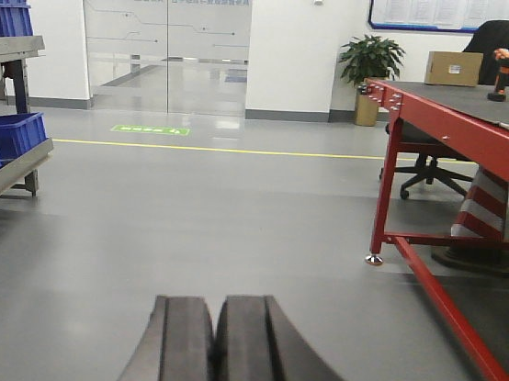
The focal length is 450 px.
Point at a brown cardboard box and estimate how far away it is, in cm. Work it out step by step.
Position in the image: (448, 68)
Edges: (427, 67), (478, 69)
Span in pixels = sqrt((478 - 427)**2 + (69 - 67)**2) = 51 px
Physical span ~ 23.5 cm
Depth = focal length * physical span / span in pixels = 450 * 23.5 / 51 = 207.4 cm
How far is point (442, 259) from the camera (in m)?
2.13
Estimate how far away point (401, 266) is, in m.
2.10
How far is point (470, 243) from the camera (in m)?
2.05
